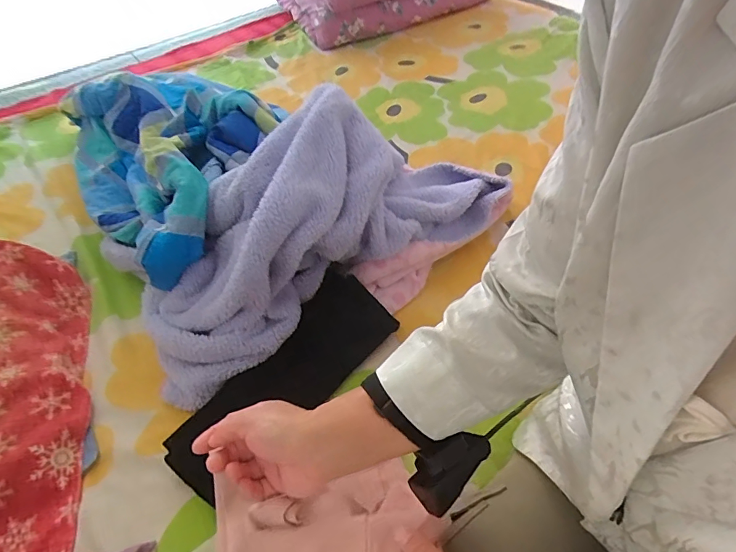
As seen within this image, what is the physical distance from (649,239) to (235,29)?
62.22 inches

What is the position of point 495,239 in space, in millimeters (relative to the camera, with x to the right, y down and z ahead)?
(241, -69, 809)

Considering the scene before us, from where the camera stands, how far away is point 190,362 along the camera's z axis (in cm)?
62.6

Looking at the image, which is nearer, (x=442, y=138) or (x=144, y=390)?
(x=144, y=390)

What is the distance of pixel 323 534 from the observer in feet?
1.191

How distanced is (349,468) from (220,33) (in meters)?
1.520

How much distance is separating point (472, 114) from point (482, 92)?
10.5cm

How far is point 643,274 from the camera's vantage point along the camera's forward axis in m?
0.206

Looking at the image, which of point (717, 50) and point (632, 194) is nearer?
point (717, 50)

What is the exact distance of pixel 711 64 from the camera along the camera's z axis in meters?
0.165

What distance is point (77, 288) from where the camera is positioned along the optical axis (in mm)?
786

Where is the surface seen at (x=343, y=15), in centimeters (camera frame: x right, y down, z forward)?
(-7.2, -76.6, 127.6)

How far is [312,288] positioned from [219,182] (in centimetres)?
21.0

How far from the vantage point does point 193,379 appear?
0.599 m

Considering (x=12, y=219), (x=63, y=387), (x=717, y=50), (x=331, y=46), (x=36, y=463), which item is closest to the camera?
(x=717, y=50)

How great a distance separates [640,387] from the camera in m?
0.228

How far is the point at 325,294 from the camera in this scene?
27.46 inches

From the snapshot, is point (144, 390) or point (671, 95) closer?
point (671, 95)

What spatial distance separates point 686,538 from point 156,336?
2.106 feet

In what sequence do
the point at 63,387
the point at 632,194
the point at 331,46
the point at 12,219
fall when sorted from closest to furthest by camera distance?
the point at 632,194, the point at 63,387, the point at 12,219, the point at 331,46

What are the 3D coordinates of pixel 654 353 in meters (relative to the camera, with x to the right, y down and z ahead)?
(0.145, 0.039, 0.216)

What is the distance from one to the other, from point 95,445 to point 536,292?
0.622m

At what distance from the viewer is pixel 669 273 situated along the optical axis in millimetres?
196
